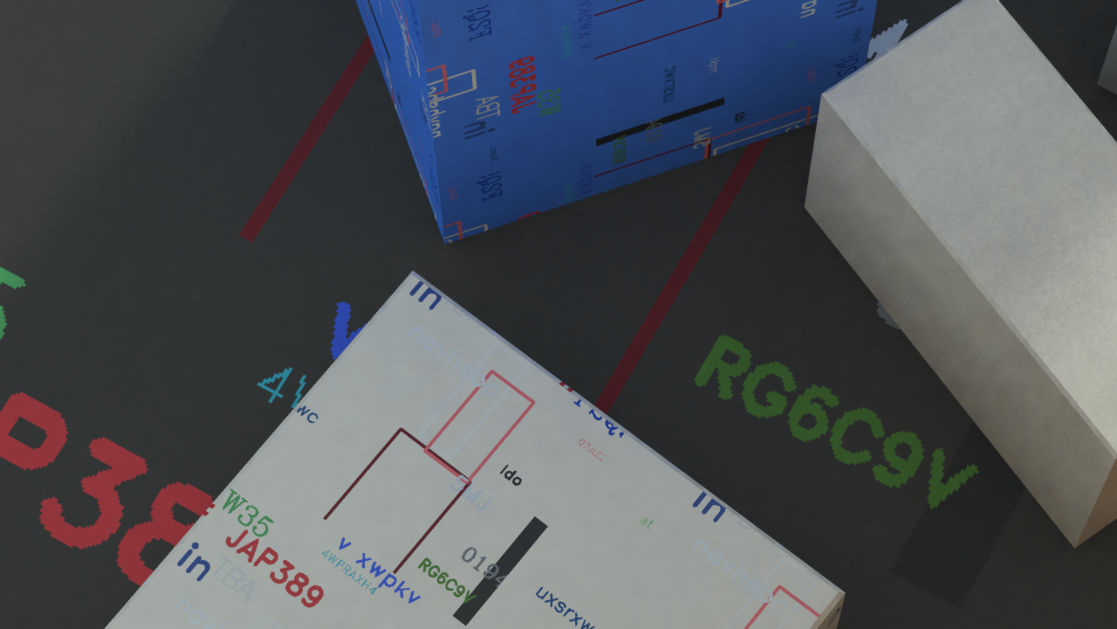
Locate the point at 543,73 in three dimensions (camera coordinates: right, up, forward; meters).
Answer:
(-0.002, 0.036, 0.511)

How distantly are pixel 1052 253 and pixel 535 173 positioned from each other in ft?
0.284

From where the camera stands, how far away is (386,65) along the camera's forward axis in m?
0.559

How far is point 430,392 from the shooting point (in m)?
0.524

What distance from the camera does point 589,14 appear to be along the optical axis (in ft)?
1.631

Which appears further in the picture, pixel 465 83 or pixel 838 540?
pixel 838 540

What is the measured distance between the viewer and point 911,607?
538 mm

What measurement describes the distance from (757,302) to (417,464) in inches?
2.74

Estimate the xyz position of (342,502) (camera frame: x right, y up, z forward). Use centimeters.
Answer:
(-3.3, -2.8, 51.8)

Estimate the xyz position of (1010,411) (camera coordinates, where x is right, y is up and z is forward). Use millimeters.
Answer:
(70, -15, 528)

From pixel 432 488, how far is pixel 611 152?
66mm

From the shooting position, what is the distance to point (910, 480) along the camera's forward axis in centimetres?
54.6

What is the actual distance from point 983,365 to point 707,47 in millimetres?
65

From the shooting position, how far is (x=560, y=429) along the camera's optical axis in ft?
1.711

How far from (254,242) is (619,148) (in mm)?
63

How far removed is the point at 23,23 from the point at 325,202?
0.061m

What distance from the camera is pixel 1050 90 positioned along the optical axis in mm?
518

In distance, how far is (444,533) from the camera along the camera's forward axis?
0.516 meters

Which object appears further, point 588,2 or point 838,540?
point 838,540

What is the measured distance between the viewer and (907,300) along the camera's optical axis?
1.776ft
